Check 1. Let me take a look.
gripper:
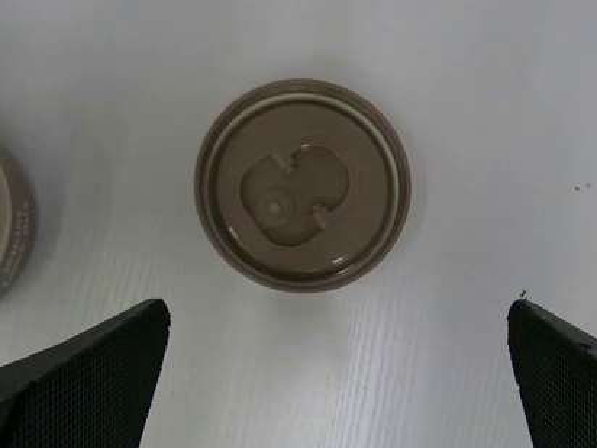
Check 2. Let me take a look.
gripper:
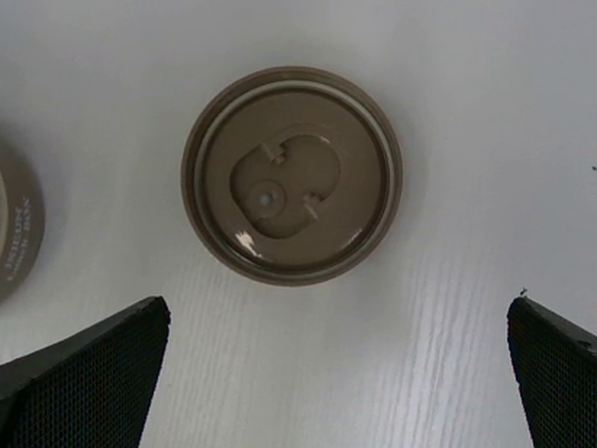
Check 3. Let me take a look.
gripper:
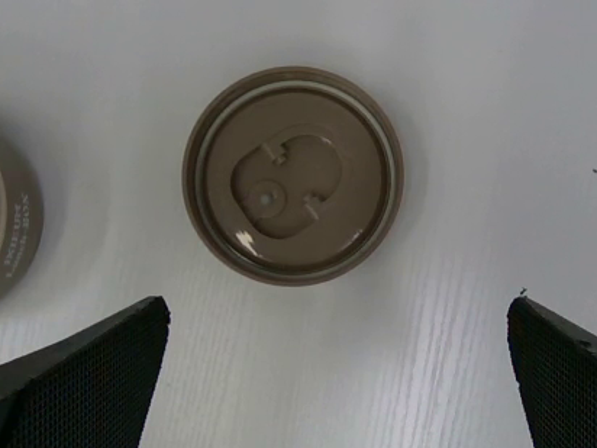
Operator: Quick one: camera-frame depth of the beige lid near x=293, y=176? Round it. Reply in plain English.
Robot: As far as I can tell, the beige lid near x=293, y=176 is 31 centimetres from the camera.
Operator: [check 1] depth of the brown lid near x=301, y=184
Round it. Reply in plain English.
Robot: The brown lid near x=301, y=184 sits 32 centimetres from the camera.
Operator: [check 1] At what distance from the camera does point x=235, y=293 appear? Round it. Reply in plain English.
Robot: From where the picture was taken, point x=235, y=293 is about 32 centimetres away.
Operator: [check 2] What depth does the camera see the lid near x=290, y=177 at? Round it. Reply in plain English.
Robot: The depth at the lid near x=290, y=177 is 31 centimetres.
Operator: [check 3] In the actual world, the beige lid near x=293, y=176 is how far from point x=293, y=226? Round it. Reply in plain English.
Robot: The real-world distance between the beige lid near x=293, y=176 and point x=293, y=226 is approximately 3 centimetres.
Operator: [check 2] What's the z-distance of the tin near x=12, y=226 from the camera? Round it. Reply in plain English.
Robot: The tin near x=12, y=226 has a depth from the camera of 30 centimetres.
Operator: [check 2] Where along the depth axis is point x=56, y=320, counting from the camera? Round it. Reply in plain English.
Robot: The distance between the camera and point x=56, y=320 comes out to 32 centimetres.
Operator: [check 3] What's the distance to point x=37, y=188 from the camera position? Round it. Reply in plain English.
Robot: Measured from the camera, point x=37, y=188 is 33 centimetres away.
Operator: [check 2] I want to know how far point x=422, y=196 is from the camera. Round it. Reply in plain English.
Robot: Point x=422, y=196 sits 31 centimetres from the camera.
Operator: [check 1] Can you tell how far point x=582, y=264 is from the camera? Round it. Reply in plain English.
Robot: Point x=582, y=264 lies at roughly 33 centimetres from the camera.
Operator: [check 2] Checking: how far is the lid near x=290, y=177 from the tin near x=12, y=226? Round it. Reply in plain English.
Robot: The distance of the lid near x=290, y=177 from the tin near x=12, y=226 is about 14 centimetres.
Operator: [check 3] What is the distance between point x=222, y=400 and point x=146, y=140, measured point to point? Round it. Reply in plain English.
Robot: The 3D distance between point x=222, y=400 and point x=146, y=140 comes to 15 centimetres.
